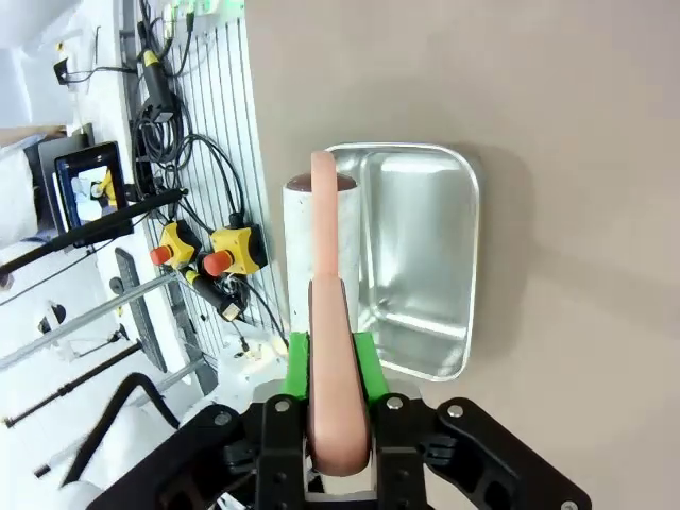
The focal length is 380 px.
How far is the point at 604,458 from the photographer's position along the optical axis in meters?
0.284

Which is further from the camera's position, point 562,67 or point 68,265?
point 68,265

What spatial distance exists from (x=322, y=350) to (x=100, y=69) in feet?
3.176

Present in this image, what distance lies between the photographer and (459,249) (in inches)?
11.97

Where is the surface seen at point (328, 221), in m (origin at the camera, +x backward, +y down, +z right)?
(-0.171, -0.017, -0.006)

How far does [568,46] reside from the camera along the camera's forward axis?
0.638ft

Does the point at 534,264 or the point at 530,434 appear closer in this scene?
the point at 534,264

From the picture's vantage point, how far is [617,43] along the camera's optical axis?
0.567ft

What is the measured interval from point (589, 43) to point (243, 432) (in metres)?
0.283

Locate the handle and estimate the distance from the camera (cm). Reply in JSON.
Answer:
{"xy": [328, 319], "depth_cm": 13.9}

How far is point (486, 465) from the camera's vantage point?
0.086m

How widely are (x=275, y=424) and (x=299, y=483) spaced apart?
22 mm

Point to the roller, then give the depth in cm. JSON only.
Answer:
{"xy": [303, 244], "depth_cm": 19.6}

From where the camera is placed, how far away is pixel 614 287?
0.237m

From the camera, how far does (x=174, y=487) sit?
3.01 inches

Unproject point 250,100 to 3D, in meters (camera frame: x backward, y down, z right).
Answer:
(-0.568, -0.256, -0.148)

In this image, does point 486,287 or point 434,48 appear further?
point 486,287

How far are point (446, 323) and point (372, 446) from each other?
250 mm

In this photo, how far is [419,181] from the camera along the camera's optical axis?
0.301m
